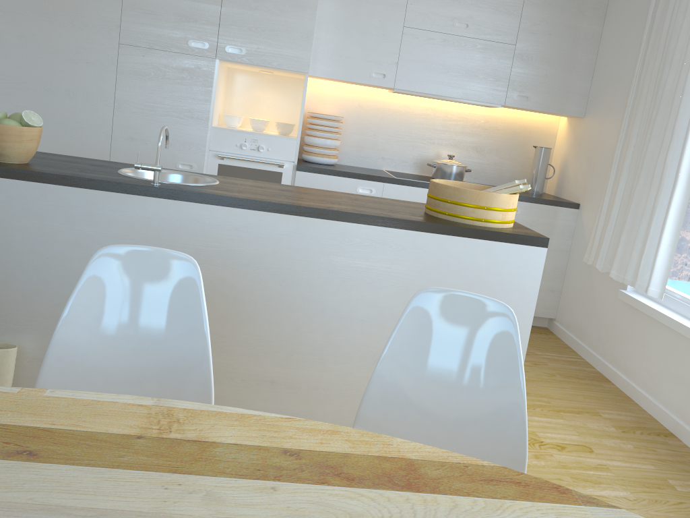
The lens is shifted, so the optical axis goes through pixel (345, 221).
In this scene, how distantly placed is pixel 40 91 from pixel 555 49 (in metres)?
3.44

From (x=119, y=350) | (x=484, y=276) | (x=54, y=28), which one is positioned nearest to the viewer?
(x=119, y=350)

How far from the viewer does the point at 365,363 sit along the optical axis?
2.34m

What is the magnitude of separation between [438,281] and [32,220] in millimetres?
1509

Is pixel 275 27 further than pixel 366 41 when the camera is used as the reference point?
No

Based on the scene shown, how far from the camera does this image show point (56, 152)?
3.83 meters

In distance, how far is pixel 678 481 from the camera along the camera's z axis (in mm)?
2516

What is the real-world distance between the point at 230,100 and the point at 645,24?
279 centimetres

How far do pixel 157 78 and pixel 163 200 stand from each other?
6.29 ft

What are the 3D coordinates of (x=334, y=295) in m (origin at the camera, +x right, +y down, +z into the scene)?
(-0.04, 0.28, 2.28)

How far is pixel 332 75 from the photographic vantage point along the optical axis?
4.09m

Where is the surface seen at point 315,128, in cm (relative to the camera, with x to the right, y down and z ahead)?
(-21, -66, 427)

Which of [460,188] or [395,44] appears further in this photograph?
[395,44]

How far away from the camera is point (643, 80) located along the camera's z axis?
11.5 feet

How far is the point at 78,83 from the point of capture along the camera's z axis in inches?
148

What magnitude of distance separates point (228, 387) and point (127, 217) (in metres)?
0.75

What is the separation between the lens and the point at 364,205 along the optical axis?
2477mm

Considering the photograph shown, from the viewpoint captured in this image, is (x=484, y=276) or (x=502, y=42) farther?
(x=502, y=42)

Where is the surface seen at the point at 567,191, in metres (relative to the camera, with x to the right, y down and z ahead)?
(1.64, -0.22, 4.40)

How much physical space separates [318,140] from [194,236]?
2192 mm

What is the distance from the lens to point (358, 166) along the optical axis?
459cm

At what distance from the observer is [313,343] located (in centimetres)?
231

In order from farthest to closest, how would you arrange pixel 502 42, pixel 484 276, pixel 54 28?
pixel 502 42, pixel 54 28, pixel 484 276
